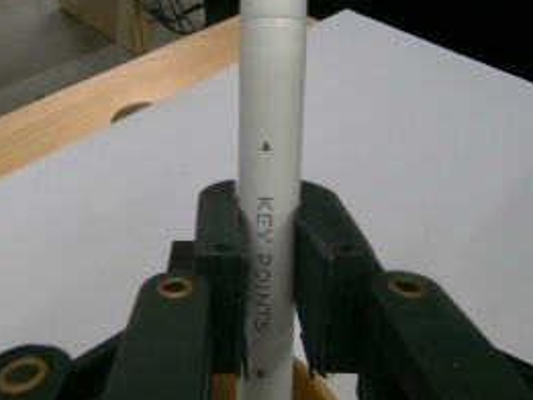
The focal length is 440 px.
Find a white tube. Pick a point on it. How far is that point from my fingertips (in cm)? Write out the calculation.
Where the fingertips would meet: pixel (257, 219), depth ≈ 11.2 cm
White tube: pixel (268, 237), depth ≈ 8.6 cm
Ahead = object depth - fingertip depth = 8.6 - 11.2 = -2.6 cm
Right of the fingertips ≈ 0.0 cm
Down from the fingertips ≈ 0.2 cm
Total distance = sqrt(ahead^2 + right^2 + down^2) = sqrt((-2.6)^2 + 0.0^2 + 0.2^2) = 2.6 cm
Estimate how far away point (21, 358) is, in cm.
6.1
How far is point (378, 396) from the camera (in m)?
0.069
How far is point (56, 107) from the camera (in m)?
0.378
